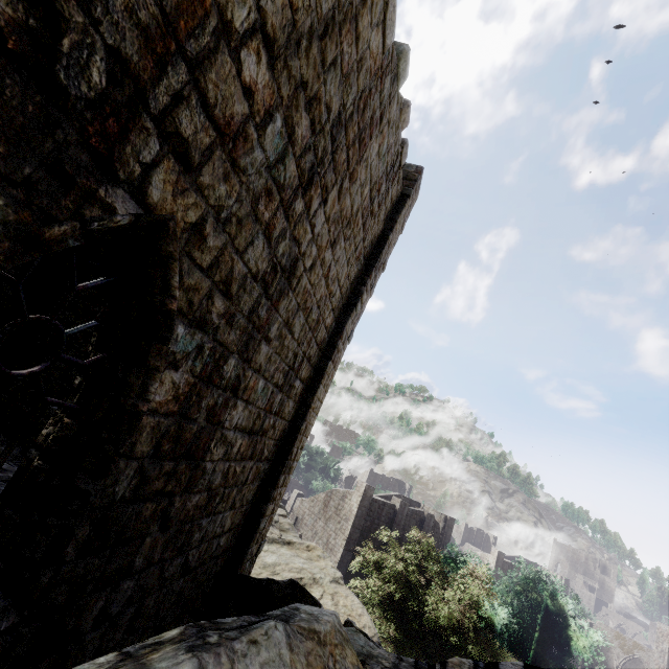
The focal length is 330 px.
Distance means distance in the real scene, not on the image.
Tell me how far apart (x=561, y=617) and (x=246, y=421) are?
40721mm

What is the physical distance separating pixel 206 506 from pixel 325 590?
21.1 ft

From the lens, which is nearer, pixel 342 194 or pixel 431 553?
pixel 342 194

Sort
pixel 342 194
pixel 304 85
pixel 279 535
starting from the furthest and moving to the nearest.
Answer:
pixel 279 535 → pixel 342 194 → pixel 304 85

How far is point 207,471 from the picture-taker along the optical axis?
493 cm

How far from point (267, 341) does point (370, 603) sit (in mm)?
27172

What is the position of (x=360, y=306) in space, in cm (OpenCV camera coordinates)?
(74, -80, 962)

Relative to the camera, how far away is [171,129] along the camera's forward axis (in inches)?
95.3

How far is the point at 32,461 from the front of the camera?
300cm

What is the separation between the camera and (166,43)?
7.06ft

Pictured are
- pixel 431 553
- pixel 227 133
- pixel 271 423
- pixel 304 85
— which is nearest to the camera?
pixel 227 133

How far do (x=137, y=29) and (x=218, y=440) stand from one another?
4.51 metres

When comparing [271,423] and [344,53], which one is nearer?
[344,53]

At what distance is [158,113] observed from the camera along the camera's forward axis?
228 cm

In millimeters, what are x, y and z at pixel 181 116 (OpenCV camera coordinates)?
(-1122, -1597, 2451)

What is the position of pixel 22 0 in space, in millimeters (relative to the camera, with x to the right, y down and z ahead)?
(-1386, -1483, 1485)

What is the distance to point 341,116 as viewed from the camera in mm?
4867

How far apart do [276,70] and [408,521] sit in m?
39.9

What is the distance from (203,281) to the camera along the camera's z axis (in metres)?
3.39

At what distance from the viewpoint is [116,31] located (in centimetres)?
187

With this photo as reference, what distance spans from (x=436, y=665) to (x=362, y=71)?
6.85 m

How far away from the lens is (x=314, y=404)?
8586 mm

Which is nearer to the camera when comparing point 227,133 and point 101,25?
point 101,25
